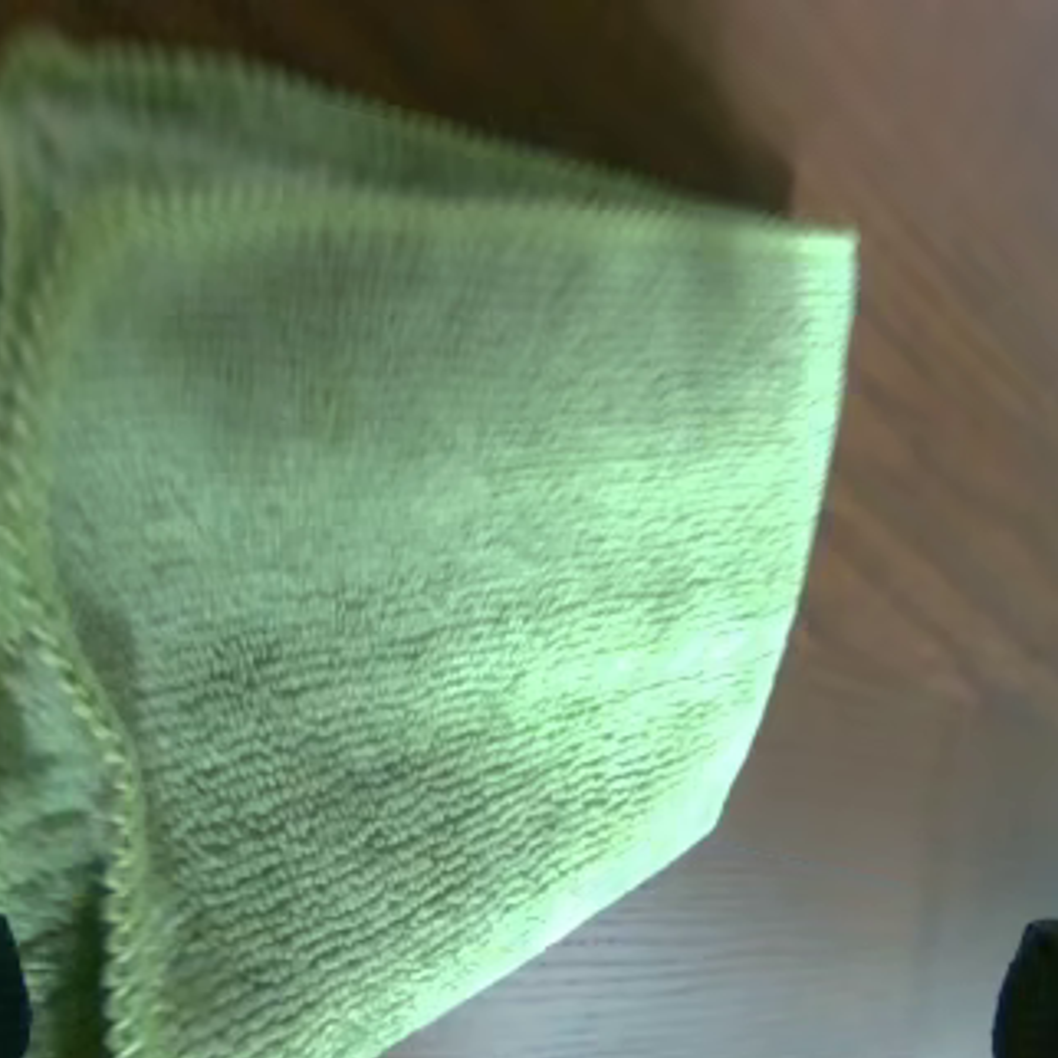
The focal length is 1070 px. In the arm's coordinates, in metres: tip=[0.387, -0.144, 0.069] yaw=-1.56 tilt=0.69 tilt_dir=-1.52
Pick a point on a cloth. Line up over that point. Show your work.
Cloth: at (284, 524)
Going straight down, the gripper lands at: (307, 802)
Error right in the image ≈ 0.003 m
Error up in the image ≈ 0.030 m
Image right, in the arm's axes = (cos(yaw), sin(yaw)) = (cos(-1.56), sin(-1.56)) = (0.011, -1.000)
Image up, in the arm's axes = (-sin(yaw), cos(yaw)) = (1.000, 0.011)
Move = error right · image right + error up · image up = 0.003 · (0.011, -1.000) + 0.030 · (1.000, 0.011) = (0.030, -0.003) m
New position = tip + move = (0.387, -0.144) + (0.030, -0.003) = (0.417, -0.147) m
Distance to move = √(0.030² + (-0.003)²) = 0.030 m
Lined up already (within 0.02 m)? 0.030 ≥ 0.02, so no
